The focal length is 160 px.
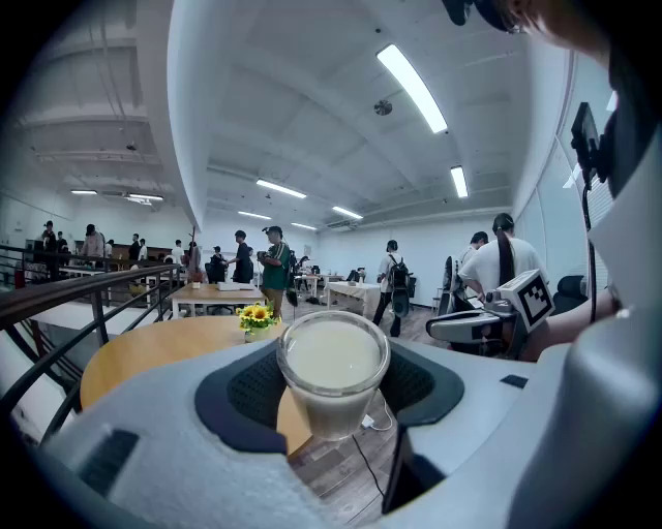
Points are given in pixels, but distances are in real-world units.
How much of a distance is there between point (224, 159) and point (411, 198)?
549.1cm

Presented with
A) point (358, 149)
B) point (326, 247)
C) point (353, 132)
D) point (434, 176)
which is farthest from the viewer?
point (326, 247)

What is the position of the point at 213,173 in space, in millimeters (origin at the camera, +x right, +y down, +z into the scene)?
(-3156, -2414, 3228)

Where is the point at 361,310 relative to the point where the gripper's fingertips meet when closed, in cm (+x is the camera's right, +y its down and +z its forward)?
(81.2, 126.7, 410.0)

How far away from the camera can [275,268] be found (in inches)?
83.91

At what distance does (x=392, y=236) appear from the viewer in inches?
211.96

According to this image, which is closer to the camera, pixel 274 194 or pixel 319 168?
pixel 319 168

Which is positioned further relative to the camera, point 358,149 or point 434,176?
point 434,176

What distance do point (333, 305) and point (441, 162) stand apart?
4.897 meters

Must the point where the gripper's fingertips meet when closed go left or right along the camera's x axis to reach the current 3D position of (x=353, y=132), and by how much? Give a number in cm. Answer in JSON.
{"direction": "right", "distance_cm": 41.6}

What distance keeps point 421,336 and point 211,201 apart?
766.2cm

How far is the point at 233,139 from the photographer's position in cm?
245.6

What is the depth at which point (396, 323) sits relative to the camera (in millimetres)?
2505

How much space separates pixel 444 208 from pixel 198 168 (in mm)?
6110

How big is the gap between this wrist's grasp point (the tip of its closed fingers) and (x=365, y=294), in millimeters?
2972

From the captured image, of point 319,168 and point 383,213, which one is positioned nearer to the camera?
point 319,168

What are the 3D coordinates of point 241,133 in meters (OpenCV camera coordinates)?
(-1.825, -2.621, 2.343)

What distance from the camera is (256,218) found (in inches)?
241.32

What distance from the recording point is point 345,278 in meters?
6.454

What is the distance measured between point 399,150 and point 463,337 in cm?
403.5

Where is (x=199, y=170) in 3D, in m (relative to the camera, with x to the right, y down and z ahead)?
(-2.718, -1.895, 2.337)

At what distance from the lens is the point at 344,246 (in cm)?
684.5

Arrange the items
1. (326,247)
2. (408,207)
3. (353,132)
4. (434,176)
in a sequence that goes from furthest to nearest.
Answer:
(326,247) > (408,207) > (434,176) > (353,132)

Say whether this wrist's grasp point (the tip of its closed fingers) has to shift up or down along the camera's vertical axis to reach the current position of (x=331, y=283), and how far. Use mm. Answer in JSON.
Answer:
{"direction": "down", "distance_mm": 440}

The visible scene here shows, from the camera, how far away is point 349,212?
4.655 m

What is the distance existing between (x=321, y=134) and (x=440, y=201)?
3.760 meters

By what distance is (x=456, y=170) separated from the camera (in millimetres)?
2014
